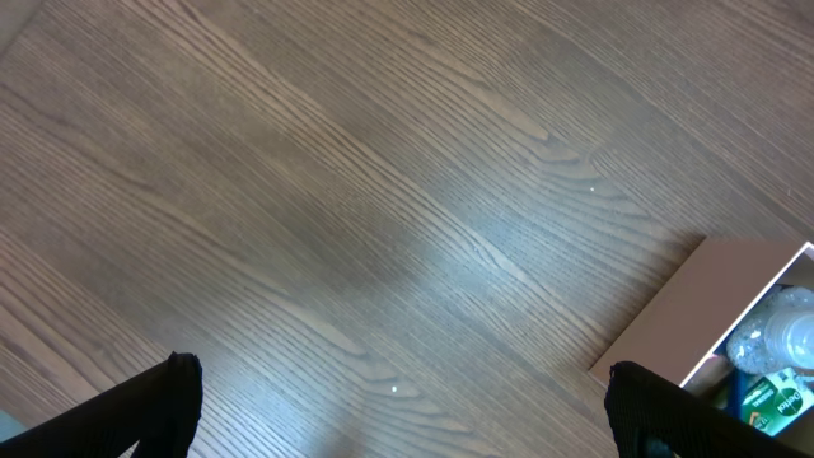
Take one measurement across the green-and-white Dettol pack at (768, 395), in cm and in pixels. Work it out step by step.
Physical size: about 4.6 cm
Opposite edges: (757, 381), (790, 421)
Apparent size = sqrt((790 - 757)^2 + (421 - 381)^2) = 52 px
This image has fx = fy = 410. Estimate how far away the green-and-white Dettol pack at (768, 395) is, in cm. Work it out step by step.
Depth = focal length * physical size / apparent size = 410 * 4.6 / 52 = 36.3 cm
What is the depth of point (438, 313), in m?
0.413
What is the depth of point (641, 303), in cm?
41.8
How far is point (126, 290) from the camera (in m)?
0.405
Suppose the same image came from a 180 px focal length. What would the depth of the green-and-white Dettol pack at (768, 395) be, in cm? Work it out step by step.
Depth = focal length * physical size / apparent size = 180 * 4.6 / 52 = 15.9 cm
